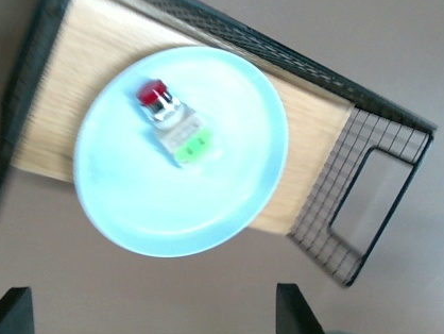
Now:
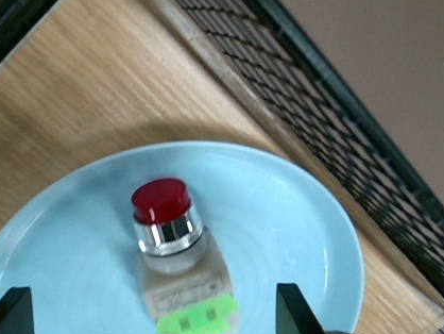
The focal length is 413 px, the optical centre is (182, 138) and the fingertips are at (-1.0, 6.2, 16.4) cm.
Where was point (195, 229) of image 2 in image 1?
[174, 99]
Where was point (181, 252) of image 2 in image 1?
[172, 114]
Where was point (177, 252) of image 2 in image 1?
[170, 115]
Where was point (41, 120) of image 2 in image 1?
[74, 76]
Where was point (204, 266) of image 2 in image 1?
[186, 116]
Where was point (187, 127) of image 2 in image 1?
[148, 50]
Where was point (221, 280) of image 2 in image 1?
[198, 121]
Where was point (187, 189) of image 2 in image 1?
[162, 81]
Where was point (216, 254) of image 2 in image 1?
[191, 110]
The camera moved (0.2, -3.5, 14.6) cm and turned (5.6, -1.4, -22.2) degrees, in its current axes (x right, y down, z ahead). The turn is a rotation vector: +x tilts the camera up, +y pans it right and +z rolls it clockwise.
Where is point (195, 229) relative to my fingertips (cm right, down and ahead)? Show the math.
In image 1: (174, 99)
Lens distortion: small
Without the rotation = (174, 99) rotated by (-5.6, 1.4, 22.2) degrees = (191, 140)
Shift in y = 140 − 229 = -89 px
Pixels from centre = 140 − 138 = 2 px
Depth = (focal length × move down − pixels from centre × move ahead) ÷ shift = (413 × (-3.5) − 2 × 14.6) ÷ (-89) = (-1445.5 − 29.2) ÷ (-89) = -1474.7 ÷ (-89) = 16.6 cm
Right of the camera = (x − centre x) × depth ÷ focal length = (195 − 182) × 16.6 ÷ 413 = 0.5 cm
Down from the camera = (y − centre y) × depth ÷ focal length = (229 − 138) × 16.6 ÷ 413 = 3.7 cm
Offset = (right, down, depth) − fingertips = (0.5, 3.7, 16.6) − (-1.0, 6.2, 16.4) = (1.5, -2.5, 0.2) cm
If I closed now, would that point be between the fingertips? no
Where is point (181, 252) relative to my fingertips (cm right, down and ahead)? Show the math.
In image 1: (172, 114)
Lens distortion: small
Without the rotation = (172, 114) rotated by (-5.6, 1.4, 22.2) degrees = (184, 153)
Shift in y = 153 − 252 = -99 px
Pixels from centre = 153 − 138 = 15 px
Depth = (focal length × move down − pixels from centre × move ahead) ÷ shift = (413 × (-3.5) − 15 × 14.6) ÷ (-99) = (-1445.5 − 219) ÷ (-99) = -1664.5 ÷ (-99) = 16.8 cm
Right of the camera = (x − centre x) × depth ÷ focal length = (181 − 182) × 16.8 ÷ 413 = 0.0 cm
Down from the camera = (y − centre y) × depth ÷ focal length = (252 − 138) × 16.8 ÷ 413 = 4.6 cm
Offset = (right, down, depth) − fingertips = (0.0, 4.6, 16.8) − (-1.0, 6.2, 16.4) = (1.0, -1.6, 0.4) cm
If I closed now, would that point be between the fingertips? maybe
